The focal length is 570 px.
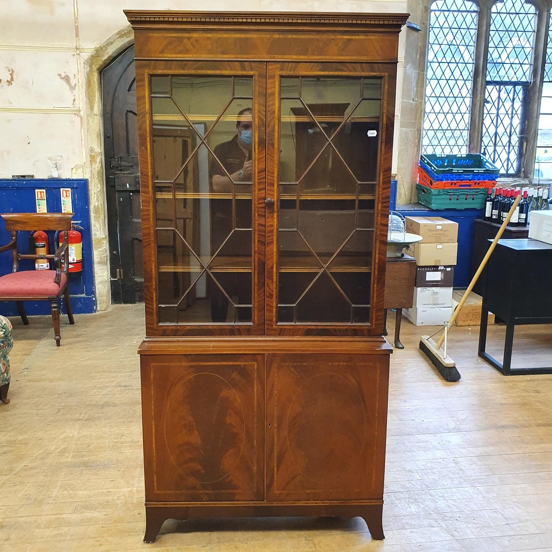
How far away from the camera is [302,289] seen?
229cm

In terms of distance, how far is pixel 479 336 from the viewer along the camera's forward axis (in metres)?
4.79

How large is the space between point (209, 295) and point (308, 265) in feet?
1.36

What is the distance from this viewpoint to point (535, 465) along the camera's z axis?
2.96 m

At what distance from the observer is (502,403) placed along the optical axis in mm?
3646

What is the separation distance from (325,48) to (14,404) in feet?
9.43

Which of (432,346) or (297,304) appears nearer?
(297,304)

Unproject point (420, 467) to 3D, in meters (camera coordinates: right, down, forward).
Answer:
(0.75, 1.00, 2.94)

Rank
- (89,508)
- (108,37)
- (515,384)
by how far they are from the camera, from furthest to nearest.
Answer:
(108,37) → (515,384) → (89,508)

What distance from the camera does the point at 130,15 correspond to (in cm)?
200

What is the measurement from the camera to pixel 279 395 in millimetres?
2340

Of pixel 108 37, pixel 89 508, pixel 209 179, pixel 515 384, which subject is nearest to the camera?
pixel 209 179

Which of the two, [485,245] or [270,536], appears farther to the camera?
[485,245]

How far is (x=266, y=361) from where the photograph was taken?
7.55ft

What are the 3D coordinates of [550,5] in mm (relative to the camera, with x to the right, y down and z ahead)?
(2950, -2907, 6078)

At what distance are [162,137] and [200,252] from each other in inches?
18.2

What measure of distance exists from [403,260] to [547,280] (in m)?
1.01

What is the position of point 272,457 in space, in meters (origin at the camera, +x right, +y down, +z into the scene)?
(-0.01, 0.76, 2.37)

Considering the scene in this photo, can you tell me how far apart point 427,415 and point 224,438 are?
5.38 feet

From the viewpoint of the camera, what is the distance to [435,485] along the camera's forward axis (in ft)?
9.14

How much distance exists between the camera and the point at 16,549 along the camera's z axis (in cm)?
231

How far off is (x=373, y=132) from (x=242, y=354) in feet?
3.34
